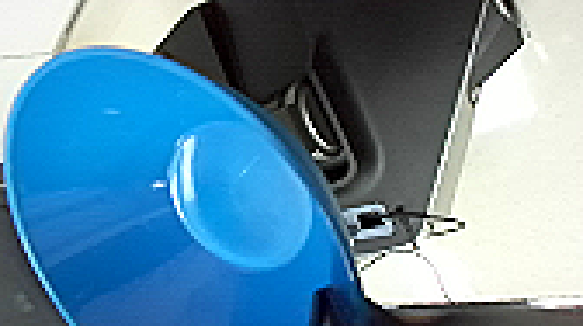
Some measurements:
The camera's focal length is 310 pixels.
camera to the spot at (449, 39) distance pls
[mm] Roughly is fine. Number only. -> 386
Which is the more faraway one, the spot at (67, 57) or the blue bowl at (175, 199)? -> blue bowl at (175, 199)
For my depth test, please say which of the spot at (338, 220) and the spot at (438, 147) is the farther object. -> spot at (438, 147)
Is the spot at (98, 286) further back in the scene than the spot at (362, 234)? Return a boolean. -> False
